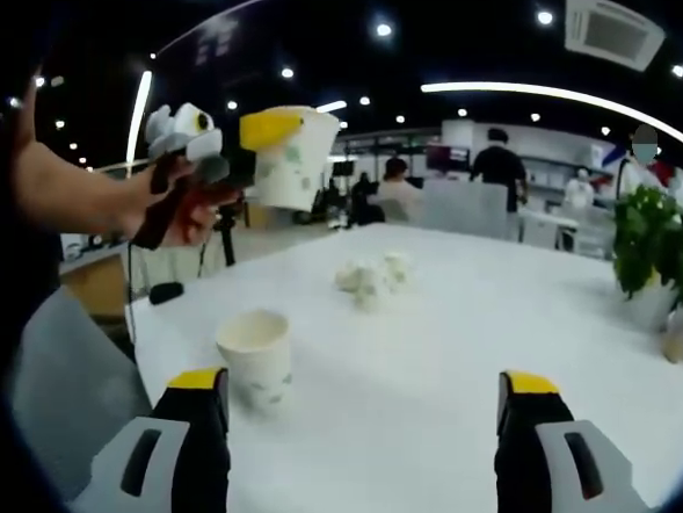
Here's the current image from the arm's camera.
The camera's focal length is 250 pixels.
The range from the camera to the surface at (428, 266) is 0.64m.
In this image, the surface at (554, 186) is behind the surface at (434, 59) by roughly 0.77m.
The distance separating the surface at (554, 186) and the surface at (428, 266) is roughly 4.79m.
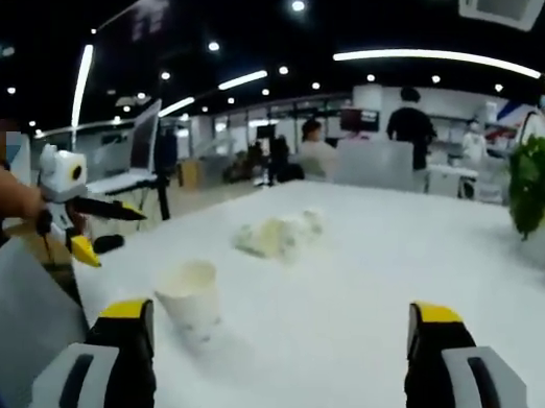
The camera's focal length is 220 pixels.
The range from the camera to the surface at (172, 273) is 0.22m.
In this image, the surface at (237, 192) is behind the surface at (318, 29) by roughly 2.33m.
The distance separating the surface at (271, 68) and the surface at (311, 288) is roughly 5.00m.
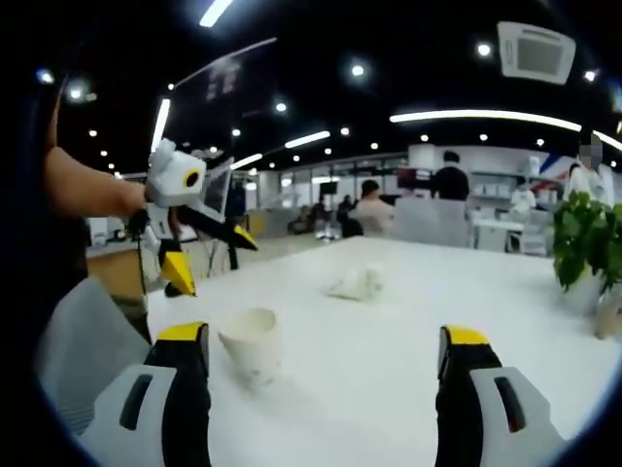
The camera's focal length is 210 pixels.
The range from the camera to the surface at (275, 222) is 5.70m.
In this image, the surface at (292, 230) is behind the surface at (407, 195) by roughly 2.83m.
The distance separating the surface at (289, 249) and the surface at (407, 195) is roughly 2.67m.
